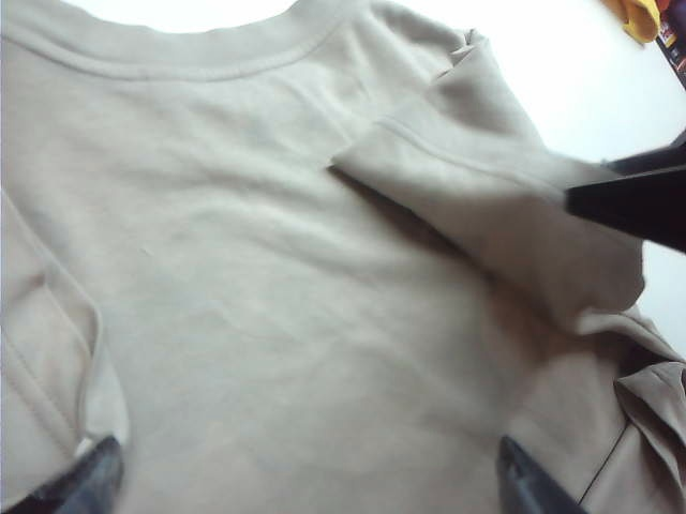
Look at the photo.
Tell me: the T-shirt at (269, 301) or the spot at (423, 314), which is nearer the camera?
The T-shirt at (269, 301).
Can you tell how far the spot at (72, 231) is from the camera? Use meters.
Approx. 0.183 meters.
the camera and the spot at (194, 30) less than 0.1 meters apart? (Y/N)
N.
Distance, the T-shirt at (269, 301) to the spot at (194, 30)? Use meters.
Approx. 0.137 meters.
What is the distance between the camera and the spot at (624, 281)? Use meters.
Approx. 0.244 meters.
Give me the range from the camera to the spot at (573, 464). Use meters.
Approx. 0.299 meters.
